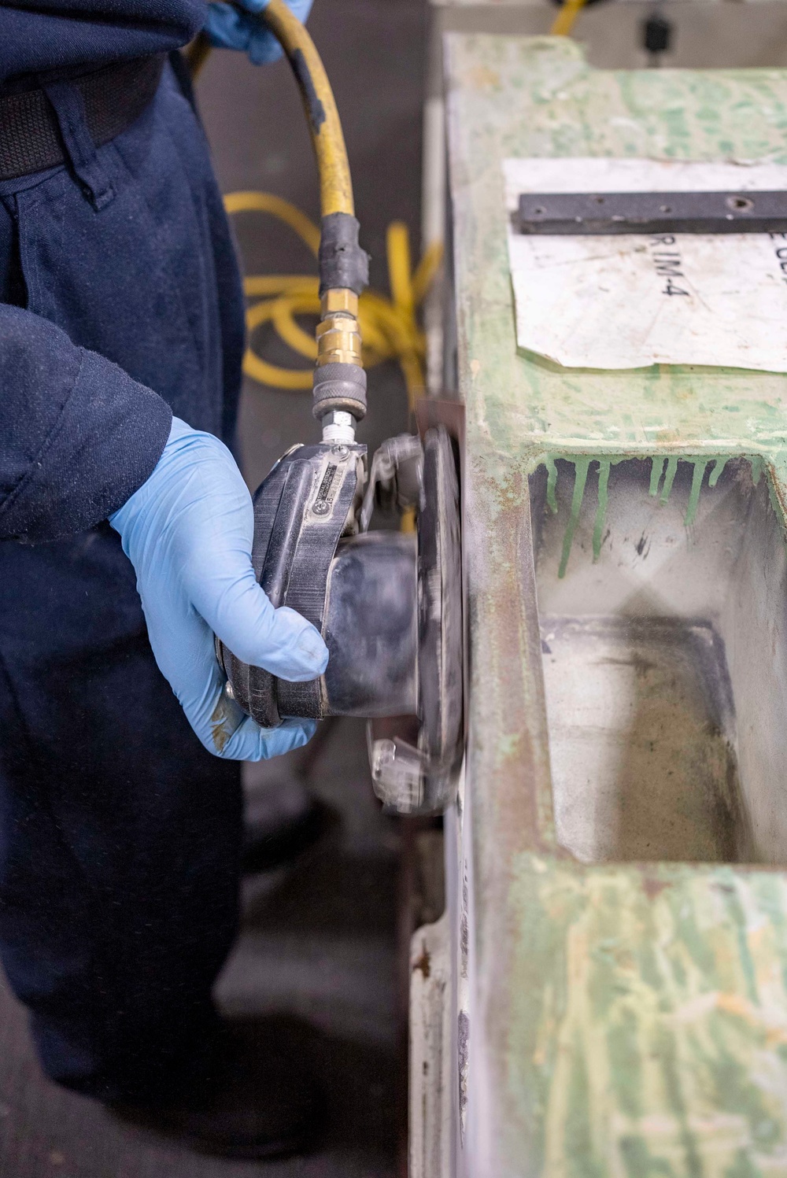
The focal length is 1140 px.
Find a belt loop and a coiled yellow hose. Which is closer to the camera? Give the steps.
Belt loop: pixel (79, 140), depth ≈ 45.9 cm
Coiled yellow hose: pixel (303, 298), depth ≈ 114.2 cm
Compare the depths: 45.9 < 114.2
Closer to the camera: belt loop
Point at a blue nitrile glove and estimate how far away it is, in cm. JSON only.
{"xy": [211, 594], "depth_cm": 41.3}
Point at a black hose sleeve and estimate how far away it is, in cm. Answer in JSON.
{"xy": [341, 255], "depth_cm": 49.2}
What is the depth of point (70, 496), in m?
0.43
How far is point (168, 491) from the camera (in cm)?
44.6
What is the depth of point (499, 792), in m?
0.36
